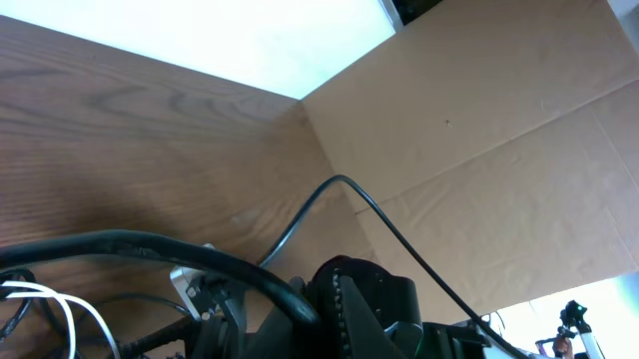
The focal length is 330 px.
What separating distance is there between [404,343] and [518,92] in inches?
32.53

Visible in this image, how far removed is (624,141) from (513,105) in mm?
247

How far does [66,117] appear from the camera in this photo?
0.373 metres

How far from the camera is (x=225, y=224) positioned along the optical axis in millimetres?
515

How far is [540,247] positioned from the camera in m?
0.833

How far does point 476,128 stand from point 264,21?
1.974ft

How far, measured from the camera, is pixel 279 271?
574 mm

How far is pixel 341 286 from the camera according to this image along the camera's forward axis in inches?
3.28

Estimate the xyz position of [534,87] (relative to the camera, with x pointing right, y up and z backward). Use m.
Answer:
(0.528, 0.230, -0.798)

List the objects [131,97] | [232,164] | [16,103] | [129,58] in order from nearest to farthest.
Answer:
[16,103] → [131,97] → [129,58] → [232,164]

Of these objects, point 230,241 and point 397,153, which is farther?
point 397,153

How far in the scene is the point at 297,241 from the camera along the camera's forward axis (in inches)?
26.29

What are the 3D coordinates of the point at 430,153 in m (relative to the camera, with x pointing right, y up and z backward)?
(0.306, 0.076, -0.914)

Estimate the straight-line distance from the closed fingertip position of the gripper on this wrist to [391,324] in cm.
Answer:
12.9

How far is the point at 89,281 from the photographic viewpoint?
1.042ft

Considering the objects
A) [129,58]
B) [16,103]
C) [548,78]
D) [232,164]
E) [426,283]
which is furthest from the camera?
[426,283]

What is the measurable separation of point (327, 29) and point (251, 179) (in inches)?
15.11

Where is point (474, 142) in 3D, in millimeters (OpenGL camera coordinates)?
(409, 101, -866)

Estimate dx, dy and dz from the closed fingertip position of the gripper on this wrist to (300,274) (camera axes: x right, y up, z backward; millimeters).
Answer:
(-41, -149, -529)

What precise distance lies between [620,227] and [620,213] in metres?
0.034

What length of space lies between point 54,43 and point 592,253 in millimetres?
1132

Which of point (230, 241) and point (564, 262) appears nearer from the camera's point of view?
point (230, 241)

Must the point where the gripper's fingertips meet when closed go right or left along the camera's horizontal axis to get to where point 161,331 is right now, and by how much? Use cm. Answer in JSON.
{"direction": "left", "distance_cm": 12.8}

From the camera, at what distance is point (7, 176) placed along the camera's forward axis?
0.301 meters

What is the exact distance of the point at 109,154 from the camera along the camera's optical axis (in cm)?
39.8

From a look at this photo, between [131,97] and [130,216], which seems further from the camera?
[131,97]

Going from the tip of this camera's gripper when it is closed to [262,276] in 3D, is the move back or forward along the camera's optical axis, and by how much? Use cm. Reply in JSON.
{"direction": "back", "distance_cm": 1.9}
